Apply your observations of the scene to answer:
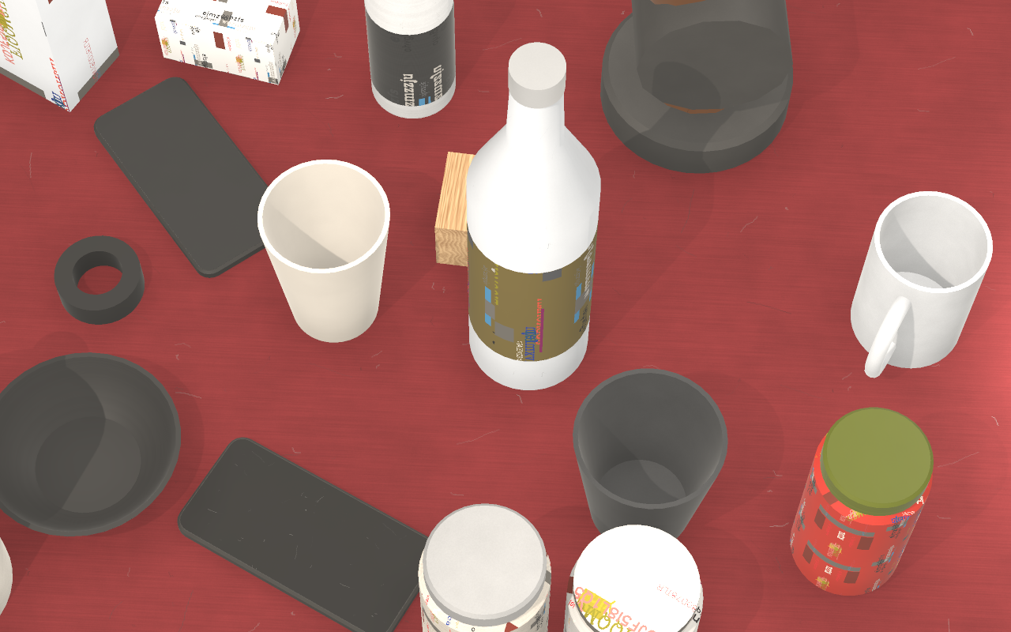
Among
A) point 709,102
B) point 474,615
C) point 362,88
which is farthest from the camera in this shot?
point 362,88

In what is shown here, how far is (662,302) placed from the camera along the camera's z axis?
139.6 centimetres

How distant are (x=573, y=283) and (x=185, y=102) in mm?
345

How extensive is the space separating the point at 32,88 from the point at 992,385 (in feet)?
2.184

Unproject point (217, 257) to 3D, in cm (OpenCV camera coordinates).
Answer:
(-18.6, -3.8, 140.1)

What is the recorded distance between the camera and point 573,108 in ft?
4.813

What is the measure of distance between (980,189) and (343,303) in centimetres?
43.7

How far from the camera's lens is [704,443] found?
4.196 feet

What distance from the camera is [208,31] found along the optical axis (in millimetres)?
1439

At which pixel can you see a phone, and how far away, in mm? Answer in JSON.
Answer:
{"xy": [187, 174], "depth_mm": 1431}

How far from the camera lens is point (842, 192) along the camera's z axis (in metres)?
1.437

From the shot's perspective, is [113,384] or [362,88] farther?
[362,88]

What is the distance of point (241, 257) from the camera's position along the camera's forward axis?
4.602 feet

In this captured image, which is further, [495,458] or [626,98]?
[626,98]

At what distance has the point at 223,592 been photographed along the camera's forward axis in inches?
51.20

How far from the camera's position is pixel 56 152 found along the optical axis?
144.8 cm

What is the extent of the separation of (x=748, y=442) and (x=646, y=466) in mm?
67

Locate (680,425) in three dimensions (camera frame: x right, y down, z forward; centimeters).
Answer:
(10.5, 6.5, 129.5)
